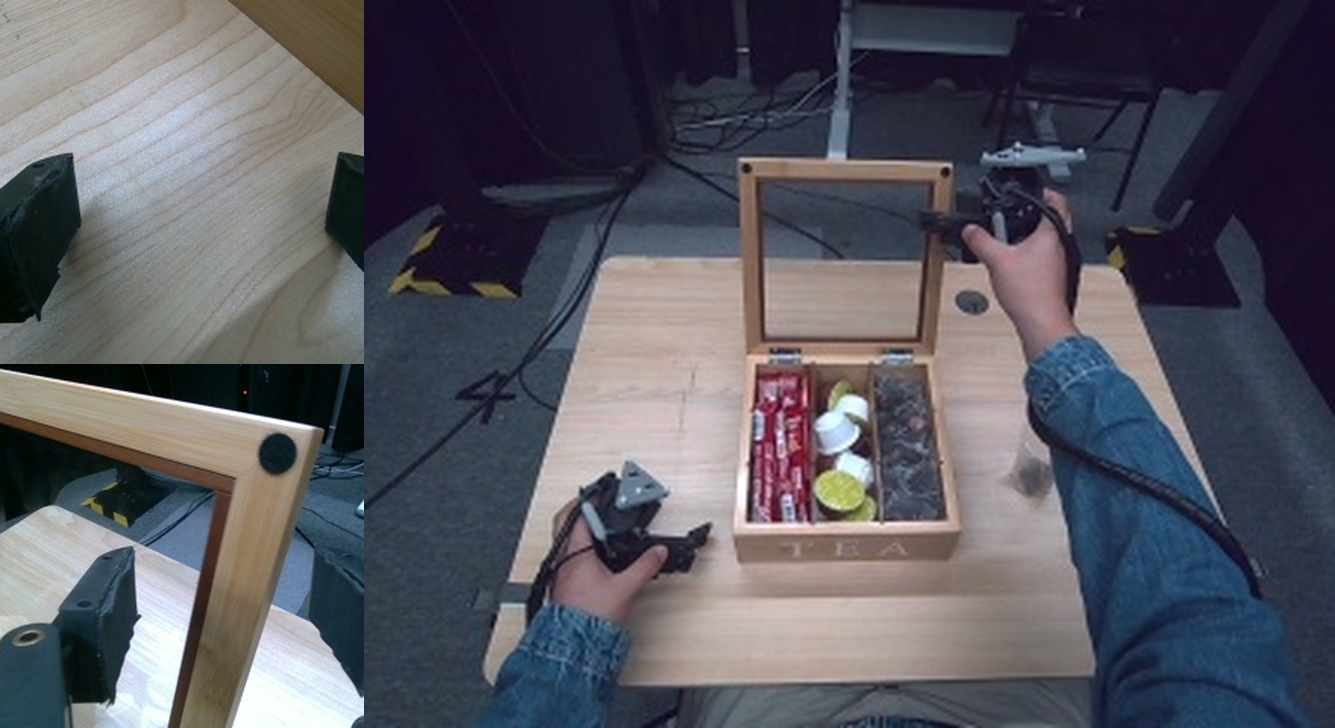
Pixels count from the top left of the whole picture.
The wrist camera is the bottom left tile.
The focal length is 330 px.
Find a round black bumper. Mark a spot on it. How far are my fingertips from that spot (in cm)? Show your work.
Where the fingertips would meet: pixel (220, 571), depth ≈ 11.2 cm
Round black bumper: pixel (278, 452), depth ≈ 9.3 cm
Ahead = object depth - fingertip depth = 9.3 - 11.2 = -1.9 cm
Right of the fingertips ≈ 1.5 cm
Down from the fingertips ≈ -3.5 cm
Straight-line distance = √(ahead² + right² + down²) = √((-1.9)² + 1.5² + (-3.5)²) = 4.3 cm
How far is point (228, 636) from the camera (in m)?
0.11
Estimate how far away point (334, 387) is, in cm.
172.2
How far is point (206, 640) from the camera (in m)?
0.12
